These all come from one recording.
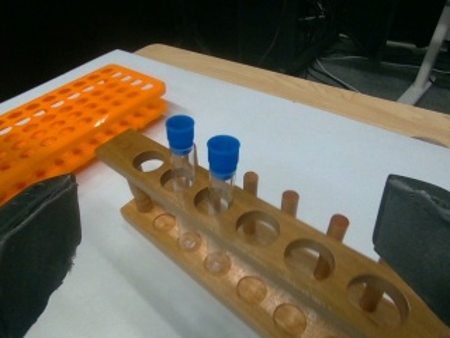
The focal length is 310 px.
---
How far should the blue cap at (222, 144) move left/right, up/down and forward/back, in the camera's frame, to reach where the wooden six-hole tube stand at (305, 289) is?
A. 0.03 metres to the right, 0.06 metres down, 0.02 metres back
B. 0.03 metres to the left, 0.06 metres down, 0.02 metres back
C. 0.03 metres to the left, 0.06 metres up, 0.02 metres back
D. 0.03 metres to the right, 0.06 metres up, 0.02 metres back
A
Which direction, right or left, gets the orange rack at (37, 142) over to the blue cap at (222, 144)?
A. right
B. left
A
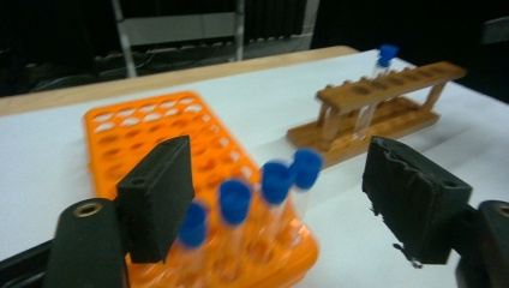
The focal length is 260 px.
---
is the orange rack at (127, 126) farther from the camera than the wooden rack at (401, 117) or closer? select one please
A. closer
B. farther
A
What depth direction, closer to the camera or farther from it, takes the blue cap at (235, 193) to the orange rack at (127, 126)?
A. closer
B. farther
B
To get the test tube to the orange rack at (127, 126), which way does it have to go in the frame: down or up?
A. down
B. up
A
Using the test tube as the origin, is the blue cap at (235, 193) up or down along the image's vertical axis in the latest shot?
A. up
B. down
B
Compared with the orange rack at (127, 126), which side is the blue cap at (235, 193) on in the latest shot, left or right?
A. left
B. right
B
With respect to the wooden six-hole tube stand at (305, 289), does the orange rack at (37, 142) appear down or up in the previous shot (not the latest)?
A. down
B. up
B
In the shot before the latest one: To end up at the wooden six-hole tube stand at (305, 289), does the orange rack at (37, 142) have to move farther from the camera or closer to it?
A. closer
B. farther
A
